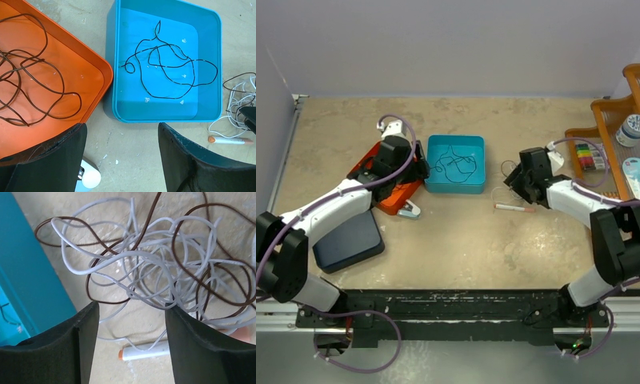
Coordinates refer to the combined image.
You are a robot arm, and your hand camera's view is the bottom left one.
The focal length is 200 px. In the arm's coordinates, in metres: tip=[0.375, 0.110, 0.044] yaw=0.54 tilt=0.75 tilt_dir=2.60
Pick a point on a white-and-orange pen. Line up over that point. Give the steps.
White-and-orange pen: pixel (146, 351)
Where the gripper would land: (146, 294)
Gap right in the picture ≈ 0.002 m
Gap up in the picture ≈ -0.057 m
Picture right, in the arm's axes = (cos(yaw), sin(yaw)) = (cos(0.54), sin(0.54)) = (0.858, 0.514)
Picture up, in the arm's axes = (-sin(yaw), cos(yaw)) = (-0.514, 0.858)
Move = gap right · picture right + gap up · picture up = 0.002 · (0.858, 0.514) + (-0.057) · (-0.514, 0.858) = (0.031, -0.048) m
Goal = tip + move = (0.375, 0.110) + (0.031, -0.048) = (0.406, 0.062) m
Distance to move = √(0.031² + (-0.048)²) = 0.057 m
Already lined up (within 0.02 m)? 0.057 ≥ 0.02, so no
